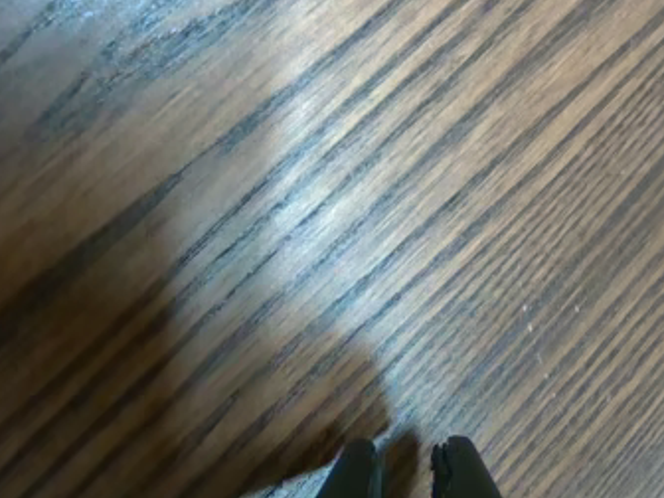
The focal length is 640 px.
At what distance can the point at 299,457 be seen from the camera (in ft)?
0.33

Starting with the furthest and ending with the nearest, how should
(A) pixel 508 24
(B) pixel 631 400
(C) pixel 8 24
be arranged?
(B) pixel 631 400, (A) pixel 508 24, (C) pixel 8 24

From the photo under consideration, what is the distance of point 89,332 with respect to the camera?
0.09m

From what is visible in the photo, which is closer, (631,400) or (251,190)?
(251,190)

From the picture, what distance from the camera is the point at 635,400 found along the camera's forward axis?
0.415 feet

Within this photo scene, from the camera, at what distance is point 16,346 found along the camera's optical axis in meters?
0.08

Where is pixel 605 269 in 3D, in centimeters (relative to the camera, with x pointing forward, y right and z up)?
(11.6, 5.2, -0.4)

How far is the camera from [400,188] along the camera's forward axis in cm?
9.8

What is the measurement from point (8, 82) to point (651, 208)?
107mm

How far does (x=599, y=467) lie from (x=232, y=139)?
0.10 metres

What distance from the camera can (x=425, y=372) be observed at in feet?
0.35

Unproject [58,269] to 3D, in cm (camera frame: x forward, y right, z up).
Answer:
(8.4, -3.4, -0.3)

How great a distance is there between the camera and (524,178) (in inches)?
4.17

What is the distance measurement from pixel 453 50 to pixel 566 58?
2.2cm

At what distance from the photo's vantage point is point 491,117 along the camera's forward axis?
101 millimetres

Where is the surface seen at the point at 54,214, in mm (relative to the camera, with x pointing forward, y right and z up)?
(82, -34, 4)

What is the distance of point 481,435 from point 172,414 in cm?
5.4

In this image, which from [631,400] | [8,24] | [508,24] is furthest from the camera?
[631,400]

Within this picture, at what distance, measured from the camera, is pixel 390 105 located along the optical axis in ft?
0.31

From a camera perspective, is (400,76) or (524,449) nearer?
(400,76)

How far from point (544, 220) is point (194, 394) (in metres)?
0.06
